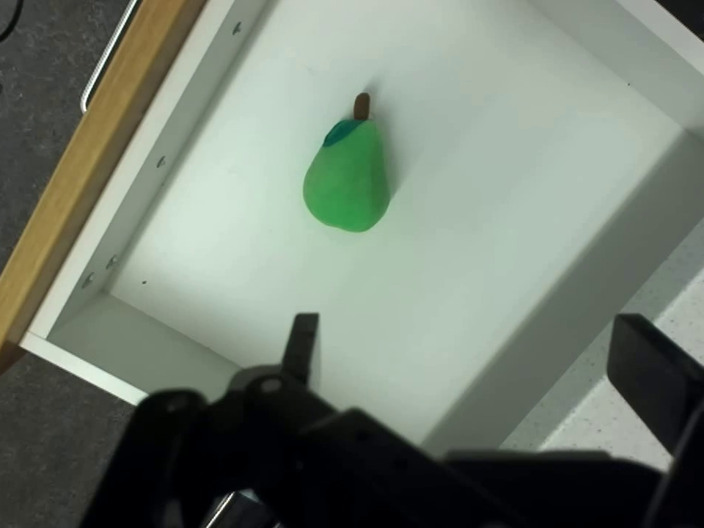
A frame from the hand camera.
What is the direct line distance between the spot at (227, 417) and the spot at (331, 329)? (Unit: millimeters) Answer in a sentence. The Euclidean distance from the spot at (227, 417) to the spot at (331, 329) measures 355 mm.
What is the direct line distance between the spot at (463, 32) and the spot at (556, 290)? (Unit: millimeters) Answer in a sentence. The Euclidean distance from the spot at (463, 32) to the spot at (556, 290) measures 221 mm.
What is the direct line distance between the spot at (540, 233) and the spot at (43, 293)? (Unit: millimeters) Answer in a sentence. The Euclidean distance from the spot at (540, 233) to the spot at (43, 293) measures 367 mm.
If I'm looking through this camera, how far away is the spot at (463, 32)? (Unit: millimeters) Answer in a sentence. In this image, the depth of the spot at (463, 32) is roughly 394 mm.
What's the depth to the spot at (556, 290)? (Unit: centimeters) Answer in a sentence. From the viewpoint of this photo, the spot at (556, 290) is 45.4 cm away.
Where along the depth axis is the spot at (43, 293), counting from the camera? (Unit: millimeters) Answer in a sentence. The spot at (43, 293) has a depth from the camera of 340 mm.
